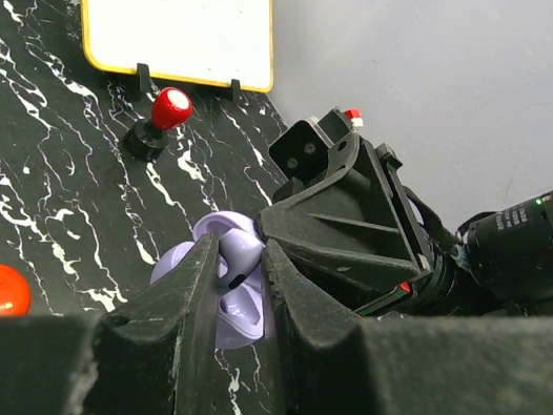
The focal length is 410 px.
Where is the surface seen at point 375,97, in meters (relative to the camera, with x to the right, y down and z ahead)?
(0.146, -0.163, 0.616)

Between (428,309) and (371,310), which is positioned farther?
(428,309)

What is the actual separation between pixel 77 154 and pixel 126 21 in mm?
162

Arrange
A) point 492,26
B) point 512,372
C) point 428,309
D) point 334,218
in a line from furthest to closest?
point 492,26
point 428,309
point 334,218
point 512,372

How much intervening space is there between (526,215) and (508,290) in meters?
0.044

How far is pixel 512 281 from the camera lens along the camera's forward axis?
246 millimetres

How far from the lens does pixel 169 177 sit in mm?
432

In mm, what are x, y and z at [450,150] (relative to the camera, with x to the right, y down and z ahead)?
(238, -78, 581)

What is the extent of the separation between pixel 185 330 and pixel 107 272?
0.290m

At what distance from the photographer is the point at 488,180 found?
56.7 centimetres

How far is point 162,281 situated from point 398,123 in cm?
56.4

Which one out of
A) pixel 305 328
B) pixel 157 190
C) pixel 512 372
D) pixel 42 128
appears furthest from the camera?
pixel 157 190

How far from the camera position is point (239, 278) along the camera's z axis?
0.152 meters

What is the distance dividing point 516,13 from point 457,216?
0.870ft

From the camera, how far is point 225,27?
535 mm

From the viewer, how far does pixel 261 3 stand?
0.587 m

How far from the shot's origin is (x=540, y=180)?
53.7cm

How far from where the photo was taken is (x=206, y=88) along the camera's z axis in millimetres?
560

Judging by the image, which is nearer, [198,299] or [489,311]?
[198,299]

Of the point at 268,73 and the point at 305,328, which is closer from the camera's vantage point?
the point at 305,328

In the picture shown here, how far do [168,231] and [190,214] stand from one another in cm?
3.7

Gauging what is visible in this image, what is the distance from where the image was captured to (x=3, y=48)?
36.9 cm

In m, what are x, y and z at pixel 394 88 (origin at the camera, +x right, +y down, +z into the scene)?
(0.168, -0.170, 0.599)
